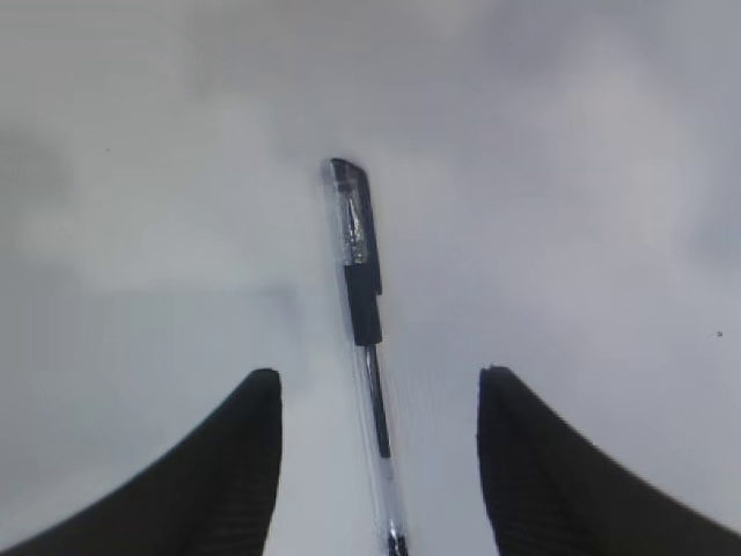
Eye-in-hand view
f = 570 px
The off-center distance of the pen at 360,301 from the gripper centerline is 6 mm left.
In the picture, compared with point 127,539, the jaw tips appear higher.
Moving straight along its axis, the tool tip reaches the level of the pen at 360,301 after 80 mm.
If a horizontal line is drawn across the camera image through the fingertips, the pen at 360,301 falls above it.
